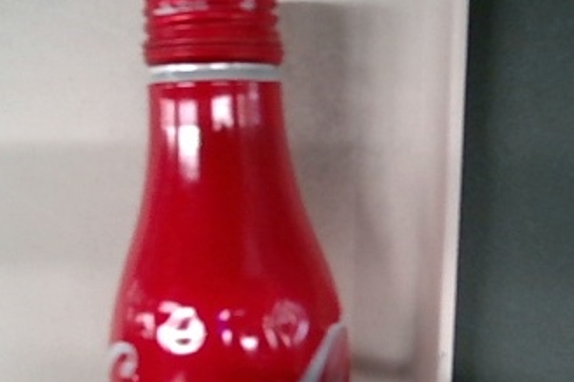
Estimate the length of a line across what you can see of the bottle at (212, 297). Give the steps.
Physical span ≈ 4.5 cm
Endpoints: (117, 300), (337, 295)
Span in the image = sqrt((337 - 117)^2 + (300 - 295)^2) = 220 px
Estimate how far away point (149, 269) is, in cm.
13.2
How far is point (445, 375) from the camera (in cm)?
16.9
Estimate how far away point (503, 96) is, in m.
0.161
